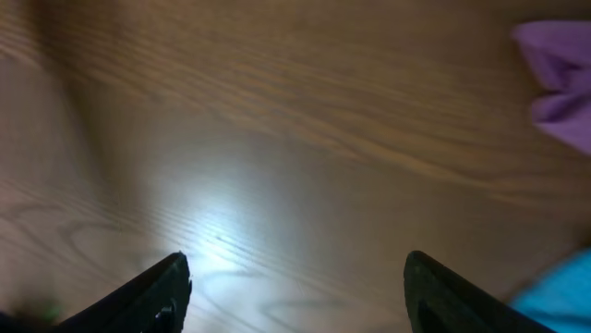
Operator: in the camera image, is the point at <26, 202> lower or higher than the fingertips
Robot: higher
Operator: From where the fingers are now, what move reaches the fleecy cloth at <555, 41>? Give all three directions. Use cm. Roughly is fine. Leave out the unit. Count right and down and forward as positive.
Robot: 26, -6, 25
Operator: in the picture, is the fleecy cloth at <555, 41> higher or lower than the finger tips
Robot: higher
